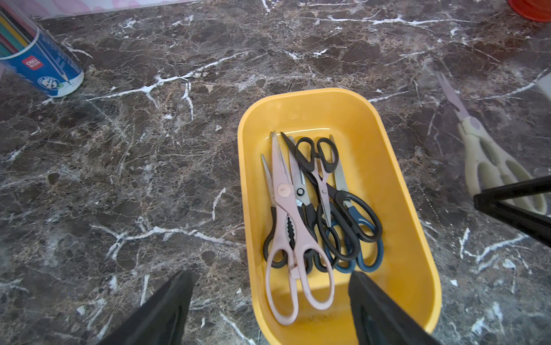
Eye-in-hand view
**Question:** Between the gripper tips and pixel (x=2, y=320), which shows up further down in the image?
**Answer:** pixel (x=2, y=320)

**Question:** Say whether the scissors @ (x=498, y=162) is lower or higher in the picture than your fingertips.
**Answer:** higher

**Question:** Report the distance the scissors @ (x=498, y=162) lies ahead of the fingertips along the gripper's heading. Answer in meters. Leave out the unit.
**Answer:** 0.186

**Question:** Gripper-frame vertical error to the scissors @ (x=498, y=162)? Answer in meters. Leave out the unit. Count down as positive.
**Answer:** 0.024

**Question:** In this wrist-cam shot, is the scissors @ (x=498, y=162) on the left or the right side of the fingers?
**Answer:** right

